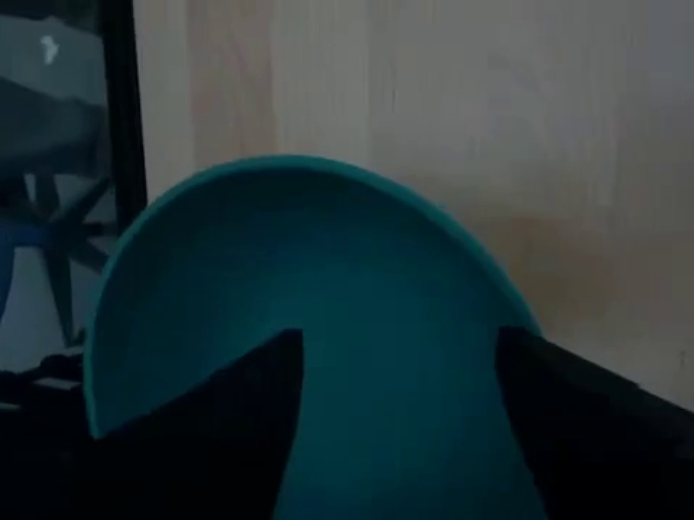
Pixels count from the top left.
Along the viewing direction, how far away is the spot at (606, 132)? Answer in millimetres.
Approximately 159 mm.
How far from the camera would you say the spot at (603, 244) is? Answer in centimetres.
Approximately 16 cm.
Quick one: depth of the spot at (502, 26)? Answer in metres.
Approximately 0.17 m.
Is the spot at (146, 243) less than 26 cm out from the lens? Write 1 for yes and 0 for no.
1
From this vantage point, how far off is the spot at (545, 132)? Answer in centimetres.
Approximately 17 cm.
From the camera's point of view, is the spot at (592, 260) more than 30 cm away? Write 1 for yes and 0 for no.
0
